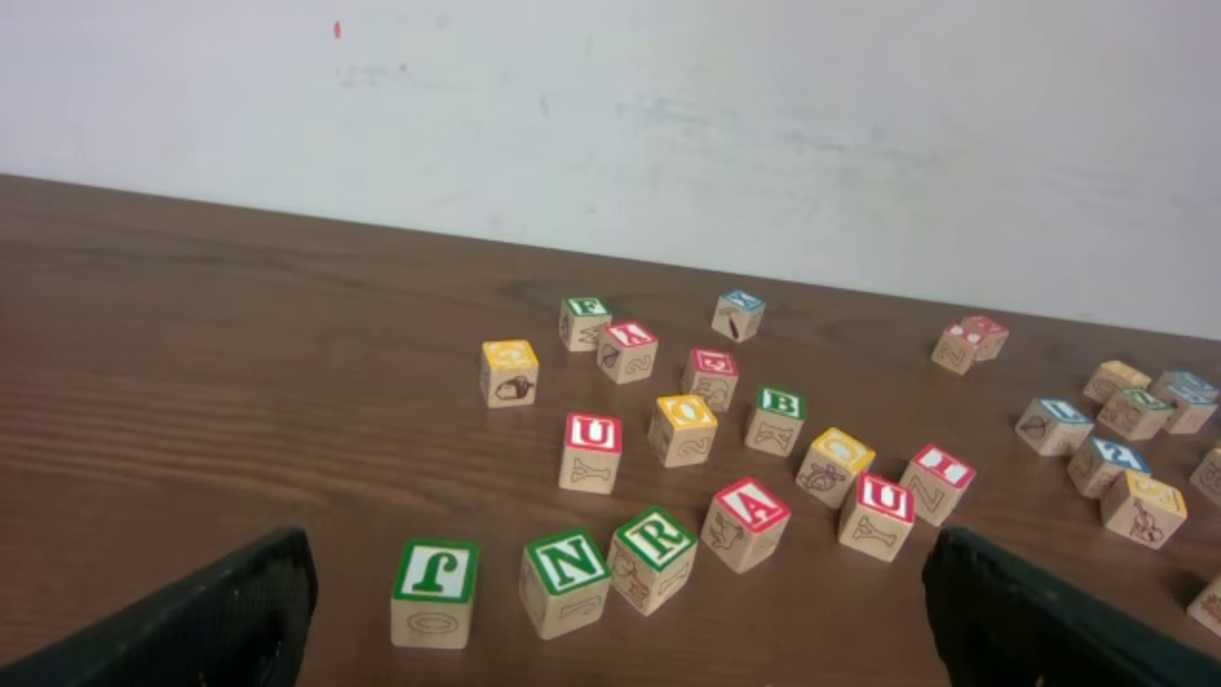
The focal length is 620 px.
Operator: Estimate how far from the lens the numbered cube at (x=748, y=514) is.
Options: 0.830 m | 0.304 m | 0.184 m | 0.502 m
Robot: 0.304 m
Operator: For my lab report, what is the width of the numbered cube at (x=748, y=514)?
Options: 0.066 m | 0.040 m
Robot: 0.040 m
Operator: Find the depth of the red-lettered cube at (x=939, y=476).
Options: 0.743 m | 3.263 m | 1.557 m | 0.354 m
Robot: 0.354 m
